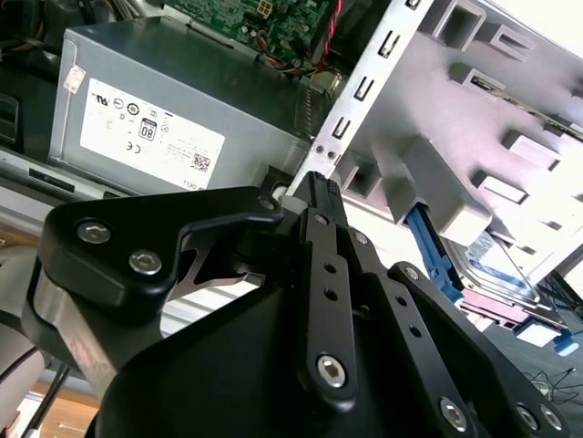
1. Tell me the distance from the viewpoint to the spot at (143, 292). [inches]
3
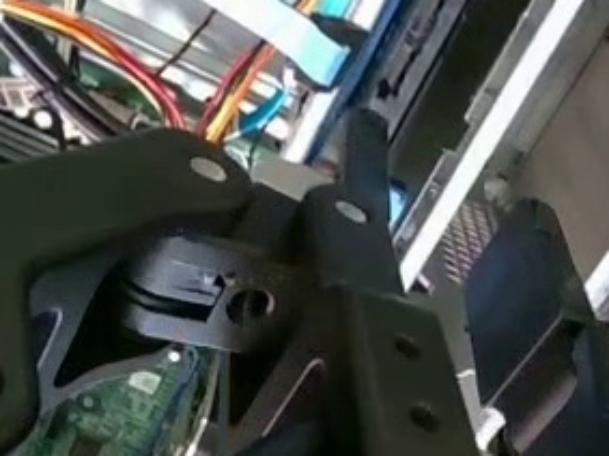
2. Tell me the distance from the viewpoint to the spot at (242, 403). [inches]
4
